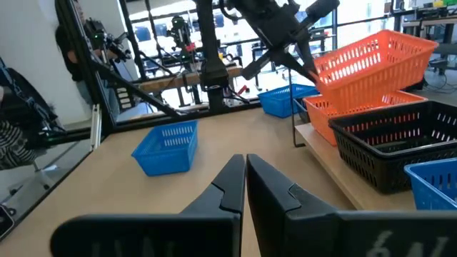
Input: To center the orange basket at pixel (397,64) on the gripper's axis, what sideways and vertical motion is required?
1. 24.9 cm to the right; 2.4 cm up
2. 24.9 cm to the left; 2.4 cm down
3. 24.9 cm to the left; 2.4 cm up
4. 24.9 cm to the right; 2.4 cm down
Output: 1
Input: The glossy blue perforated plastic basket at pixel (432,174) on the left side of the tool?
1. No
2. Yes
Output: 1
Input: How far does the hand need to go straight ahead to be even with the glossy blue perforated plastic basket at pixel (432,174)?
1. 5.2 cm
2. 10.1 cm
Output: 2
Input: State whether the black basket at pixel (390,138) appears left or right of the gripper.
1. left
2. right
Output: 2
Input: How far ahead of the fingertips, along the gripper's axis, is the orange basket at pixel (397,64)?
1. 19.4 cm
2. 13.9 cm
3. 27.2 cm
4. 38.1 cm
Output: 3
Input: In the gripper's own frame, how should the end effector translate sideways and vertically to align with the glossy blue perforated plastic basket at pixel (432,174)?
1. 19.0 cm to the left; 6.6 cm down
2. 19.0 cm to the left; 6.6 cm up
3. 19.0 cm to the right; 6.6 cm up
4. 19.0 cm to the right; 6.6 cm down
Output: 4
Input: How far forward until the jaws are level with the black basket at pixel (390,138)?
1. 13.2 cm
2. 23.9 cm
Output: 2
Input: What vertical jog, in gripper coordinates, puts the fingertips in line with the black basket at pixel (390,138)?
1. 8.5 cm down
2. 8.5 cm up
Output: 1
